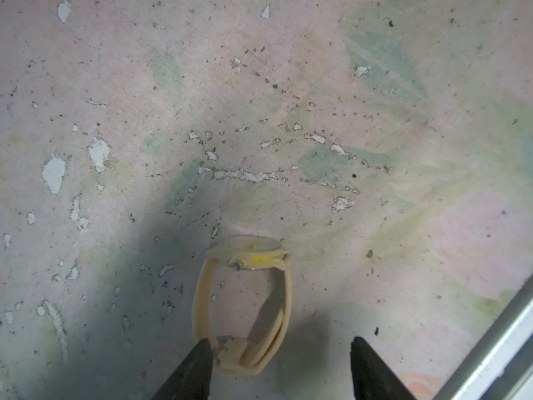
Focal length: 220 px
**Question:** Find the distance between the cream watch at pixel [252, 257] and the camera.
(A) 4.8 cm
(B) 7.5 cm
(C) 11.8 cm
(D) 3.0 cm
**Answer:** C

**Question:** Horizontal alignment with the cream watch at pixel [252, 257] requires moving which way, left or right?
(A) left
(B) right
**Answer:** A

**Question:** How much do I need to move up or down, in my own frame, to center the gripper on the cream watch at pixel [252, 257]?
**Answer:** up by 1.6 cm

